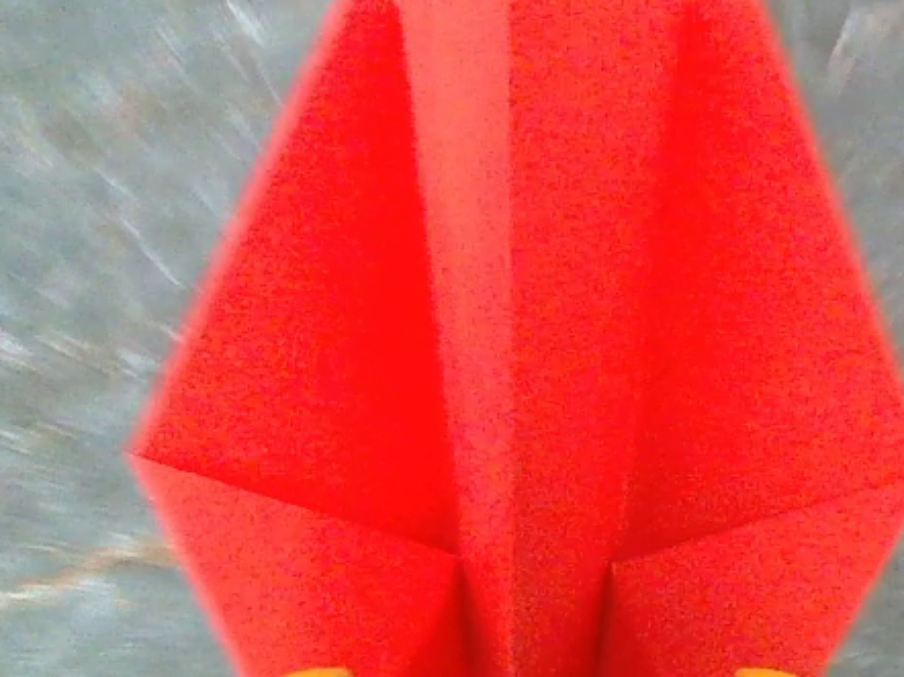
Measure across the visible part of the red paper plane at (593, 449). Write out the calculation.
Actual size: about 11.4 cm
Edges: (214, 276), (874, 578)
Apparent size = sqrt((874 - 214)^2 + (578 - 276)^2) = 726 px
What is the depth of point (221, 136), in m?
0.158
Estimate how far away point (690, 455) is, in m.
0.129
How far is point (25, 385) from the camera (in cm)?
15.4
